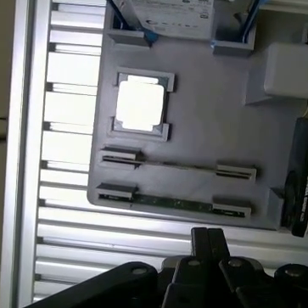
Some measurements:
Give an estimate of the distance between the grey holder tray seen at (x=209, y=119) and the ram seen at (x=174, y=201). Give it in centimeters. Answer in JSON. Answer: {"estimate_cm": 8.7}
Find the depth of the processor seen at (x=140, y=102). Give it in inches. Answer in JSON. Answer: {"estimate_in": 12.2}
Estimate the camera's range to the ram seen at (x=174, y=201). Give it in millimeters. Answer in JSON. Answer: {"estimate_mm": 328}
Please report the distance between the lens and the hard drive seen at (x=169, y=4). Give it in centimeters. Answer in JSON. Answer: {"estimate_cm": 22.7}
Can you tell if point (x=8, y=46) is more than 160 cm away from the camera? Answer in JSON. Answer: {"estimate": false}
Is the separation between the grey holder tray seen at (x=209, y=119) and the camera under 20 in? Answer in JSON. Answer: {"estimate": true}
